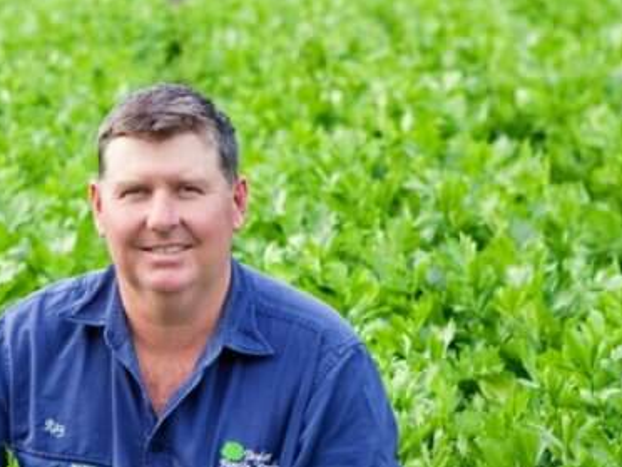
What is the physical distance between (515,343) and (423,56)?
23.0ft

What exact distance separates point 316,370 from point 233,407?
0.20 metres

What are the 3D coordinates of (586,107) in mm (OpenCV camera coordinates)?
(1570, -710, 8429)

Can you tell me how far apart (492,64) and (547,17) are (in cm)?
592

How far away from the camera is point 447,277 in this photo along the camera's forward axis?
15.3 ft

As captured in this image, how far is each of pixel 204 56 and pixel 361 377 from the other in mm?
8630

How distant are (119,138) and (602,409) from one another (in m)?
1.40

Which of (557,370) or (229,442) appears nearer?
(229,442)

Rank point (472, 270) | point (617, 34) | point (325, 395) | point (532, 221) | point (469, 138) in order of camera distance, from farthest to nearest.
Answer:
point (617, 34) > point (469, 138) > point (532, 221) > point (472, 270) > point (325, 395)

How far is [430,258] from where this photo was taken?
4792mm

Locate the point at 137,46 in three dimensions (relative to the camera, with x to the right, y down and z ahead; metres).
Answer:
(-1.47, -1.58, 12.32)

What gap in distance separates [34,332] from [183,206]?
485mm

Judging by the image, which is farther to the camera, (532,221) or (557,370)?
(532,221)

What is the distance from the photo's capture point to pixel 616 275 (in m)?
4.82

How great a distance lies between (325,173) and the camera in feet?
20.4

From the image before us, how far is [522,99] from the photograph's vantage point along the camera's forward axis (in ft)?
26.7

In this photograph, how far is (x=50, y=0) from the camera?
16579 mm

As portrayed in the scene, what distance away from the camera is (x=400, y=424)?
11.5ft

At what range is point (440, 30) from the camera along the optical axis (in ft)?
41.9

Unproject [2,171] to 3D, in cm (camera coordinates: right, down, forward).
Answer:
(-131, -26, 610)

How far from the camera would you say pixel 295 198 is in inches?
226

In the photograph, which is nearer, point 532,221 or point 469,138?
point 532,221

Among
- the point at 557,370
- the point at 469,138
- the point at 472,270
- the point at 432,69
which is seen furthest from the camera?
the point at 432,69
